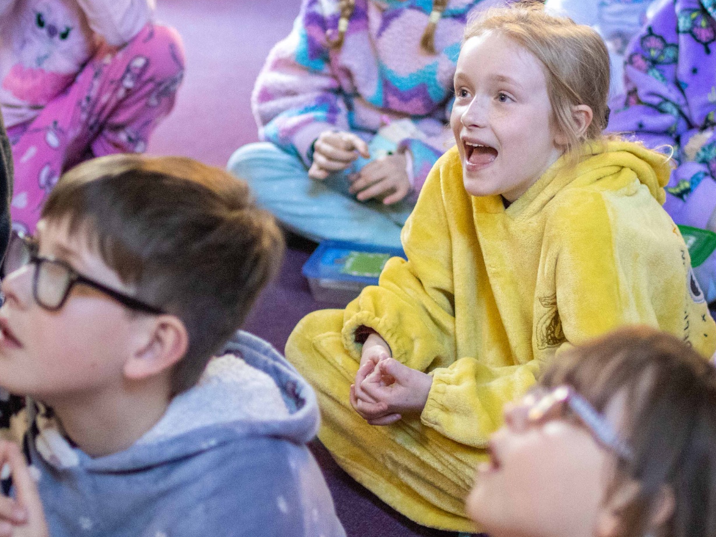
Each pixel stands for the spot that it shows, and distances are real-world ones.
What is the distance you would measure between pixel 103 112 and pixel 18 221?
1.13ft

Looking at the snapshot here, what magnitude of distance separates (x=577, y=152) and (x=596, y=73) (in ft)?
0.38

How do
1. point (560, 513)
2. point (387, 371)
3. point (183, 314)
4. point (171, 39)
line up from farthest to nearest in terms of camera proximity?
point (171, 39) > point (387, 371) > point (183, 314) > point (560, 513)

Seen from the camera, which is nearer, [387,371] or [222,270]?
[222,270]

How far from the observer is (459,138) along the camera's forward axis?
151 cm

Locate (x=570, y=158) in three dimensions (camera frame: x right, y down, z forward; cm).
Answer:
(31, -16, 148)

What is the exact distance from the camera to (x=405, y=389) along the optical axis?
1.46 metres

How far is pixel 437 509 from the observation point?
158cm

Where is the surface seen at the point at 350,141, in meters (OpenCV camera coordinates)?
(-0.02, -0.28, 2.26)

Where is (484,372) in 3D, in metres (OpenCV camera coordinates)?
(0.19, 0.15, 1.51)

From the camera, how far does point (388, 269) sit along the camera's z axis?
1.71 metres

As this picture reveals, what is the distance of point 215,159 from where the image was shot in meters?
2.83

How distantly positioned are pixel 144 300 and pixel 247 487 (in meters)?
0.20

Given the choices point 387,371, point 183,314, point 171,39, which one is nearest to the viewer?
point 183,314

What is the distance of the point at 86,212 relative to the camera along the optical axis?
96 cm

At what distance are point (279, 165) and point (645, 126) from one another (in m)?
0.84

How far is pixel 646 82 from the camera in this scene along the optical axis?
223 centimetres

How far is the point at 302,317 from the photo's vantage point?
213 cm

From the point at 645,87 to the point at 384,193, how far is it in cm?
62

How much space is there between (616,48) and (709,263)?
78cm

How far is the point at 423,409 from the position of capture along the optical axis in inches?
57.9

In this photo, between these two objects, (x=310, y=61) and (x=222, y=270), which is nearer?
(x=222, y=270)
